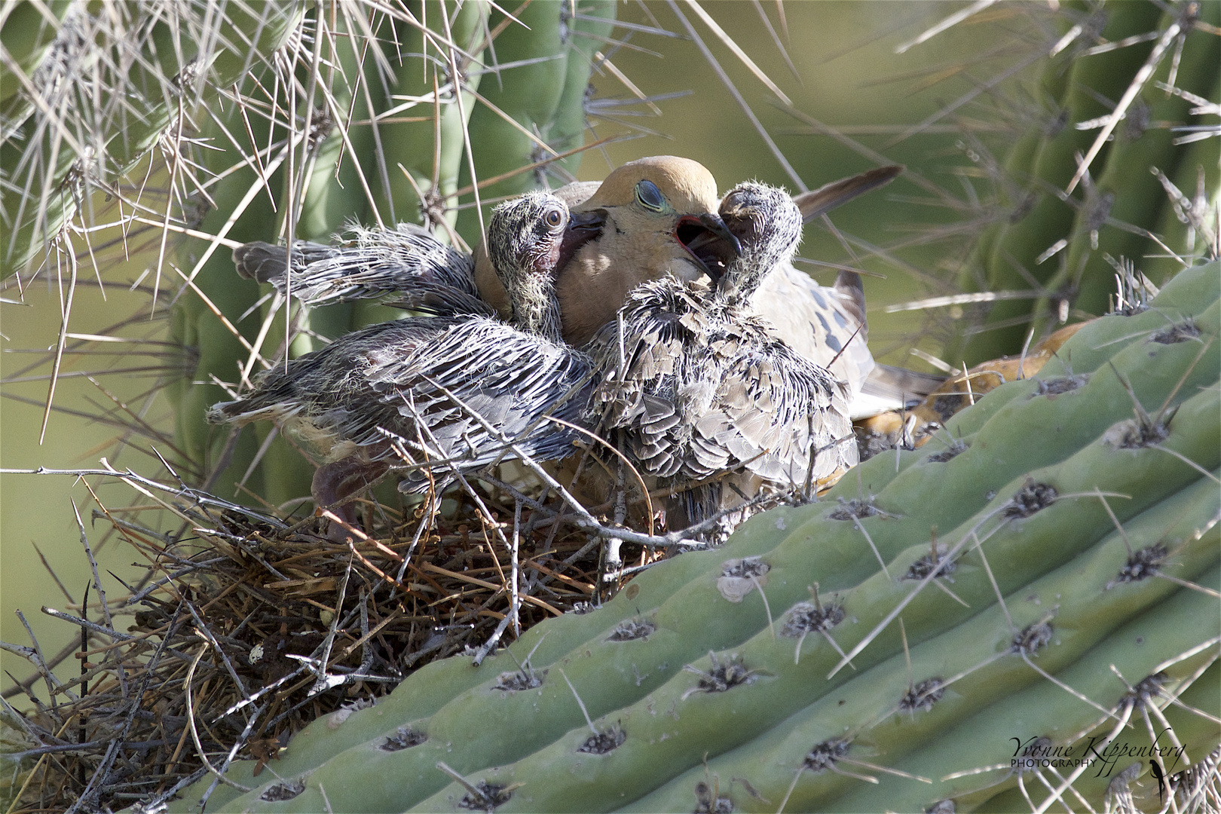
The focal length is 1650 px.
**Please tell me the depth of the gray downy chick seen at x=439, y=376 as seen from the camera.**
15 inches

